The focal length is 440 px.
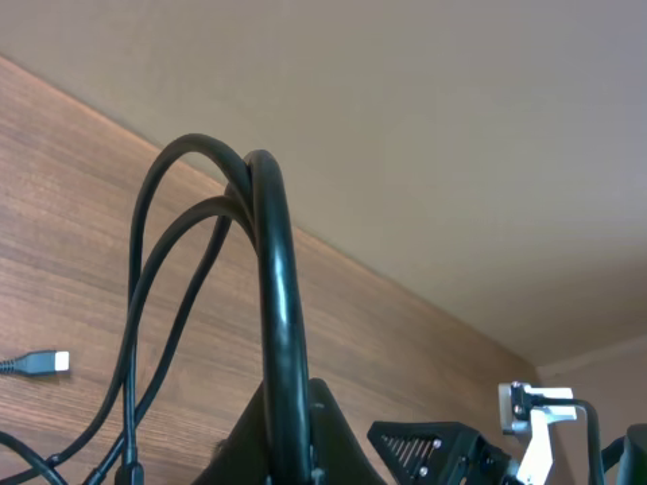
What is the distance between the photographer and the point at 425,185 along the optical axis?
0.660 metres

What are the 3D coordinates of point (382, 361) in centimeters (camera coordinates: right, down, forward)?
(9.1, 18.8, 69.5)

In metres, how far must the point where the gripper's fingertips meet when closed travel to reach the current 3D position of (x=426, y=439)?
0.264

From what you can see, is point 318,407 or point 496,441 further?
point 496,441

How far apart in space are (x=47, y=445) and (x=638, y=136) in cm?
75.5

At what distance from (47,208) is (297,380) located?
0.470 meters

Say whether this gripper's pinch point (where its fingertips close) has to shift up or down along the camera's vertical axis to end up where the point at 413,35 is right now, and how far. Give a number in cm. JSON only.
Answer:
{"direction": "up", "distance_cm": 26.5}

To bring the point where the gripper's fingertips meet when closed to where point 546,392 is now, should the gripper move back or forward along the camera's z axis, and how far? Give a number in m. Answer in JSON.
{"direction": "forward", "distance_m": 0.253}

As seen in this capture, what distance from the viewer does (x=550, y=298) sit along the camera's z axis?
0.885 m

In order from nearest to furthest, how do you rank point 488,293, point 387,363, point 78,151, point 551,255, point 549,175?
point 78,151 < point 549,175 < point 387,363 < point 551,255 < point 488,293

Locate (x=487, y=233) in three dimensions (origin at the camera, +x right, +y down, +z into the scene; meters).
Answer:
(0.270, -0.014, 0.742)

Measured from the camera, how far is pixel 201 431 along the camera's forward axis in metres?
0.435

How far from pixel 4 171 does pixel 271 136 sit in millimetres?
313

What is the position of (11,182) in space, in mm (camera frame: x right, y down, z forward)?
(-319, -61, 425)

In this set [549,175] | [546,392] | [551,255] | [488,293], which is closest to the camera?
[546,392]

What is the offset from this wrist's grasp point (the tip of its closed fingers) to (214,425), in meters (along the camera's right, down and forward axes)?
(-0.107, 0.157, 0.355)

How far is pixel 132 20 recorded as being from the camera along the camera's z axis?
47.2 centimetres

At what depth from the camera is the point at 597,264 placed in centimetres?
80.4

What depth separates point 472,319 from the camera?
3.101 ft

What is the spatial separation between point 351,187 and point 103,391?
0.428 meters

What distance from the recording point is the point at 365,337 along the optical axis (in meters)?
0.698

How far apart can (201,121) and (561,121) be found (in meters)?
0.469

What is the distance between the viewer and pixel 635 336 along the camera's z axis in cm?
98.6

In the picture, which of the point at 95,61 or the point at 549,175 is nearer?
the point at 95,61

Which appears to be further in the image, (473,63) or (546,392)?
(473,63)

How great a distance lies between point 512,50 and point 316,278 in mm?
399

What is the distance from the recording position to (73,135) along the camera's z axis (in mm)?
504
